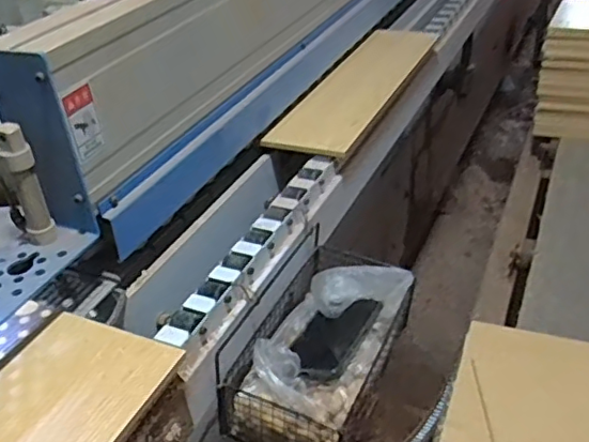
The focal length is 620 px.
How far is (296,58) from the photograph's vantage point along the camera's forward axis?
96.6cm

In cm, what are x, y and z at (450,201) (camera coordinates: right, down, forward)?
(58.8, -6.8, 240.2)

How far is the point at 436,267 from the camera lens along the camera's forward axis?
2.20 metres

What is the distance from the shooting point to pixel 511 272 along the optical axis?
1.08m

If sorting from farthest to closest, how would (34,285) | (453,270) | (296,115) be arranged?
(453,270)
(296,115)
(34,285)

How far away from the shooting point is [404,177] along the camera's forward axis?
5.614 ft

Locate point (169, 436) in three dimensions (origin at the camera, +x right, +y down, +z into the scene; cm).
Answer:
(-11.2, 19.3, 53.1)

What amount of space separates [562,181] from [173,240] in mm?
785

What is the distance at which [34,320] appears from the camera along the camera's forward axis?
1.876 ft

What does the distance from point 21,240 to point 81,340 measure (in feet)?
0.40

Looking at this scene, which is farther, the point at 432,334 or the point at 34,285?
the point at 432,334

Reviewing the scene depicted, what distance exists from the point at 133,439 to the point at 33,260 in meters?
0.19

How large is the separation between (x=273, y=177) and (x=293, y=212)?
167mm

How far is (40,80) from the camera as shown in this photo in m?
0.50

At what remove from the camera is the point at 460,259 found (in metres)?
2.30

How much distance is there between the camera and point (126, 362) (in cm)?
51.1

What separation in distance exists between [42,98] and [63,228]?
137 millimetres

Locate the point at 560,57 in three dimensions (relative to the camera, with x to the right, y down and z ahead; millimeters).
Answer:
(527, -322, 1302)

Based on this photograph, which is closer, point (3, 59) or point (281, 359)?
point (3, 59)

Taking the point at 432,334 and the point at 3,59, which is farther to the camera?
the point at 432,334

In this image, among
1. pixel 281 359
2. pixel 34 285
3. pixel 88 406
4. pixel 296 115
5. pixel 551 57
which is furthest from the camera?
pixel 551 57

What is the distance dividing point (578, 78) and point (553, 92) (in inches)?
2.13

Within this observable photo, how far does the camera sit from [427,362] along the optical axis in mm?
1792
